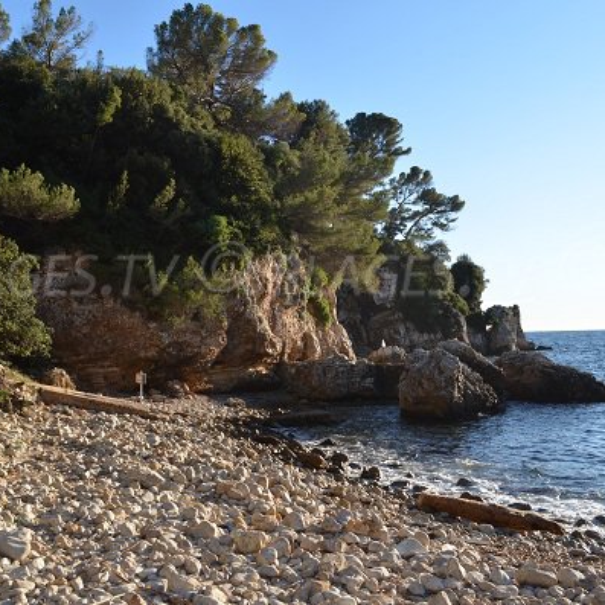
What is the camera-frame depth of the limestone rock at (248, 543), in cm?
631.2
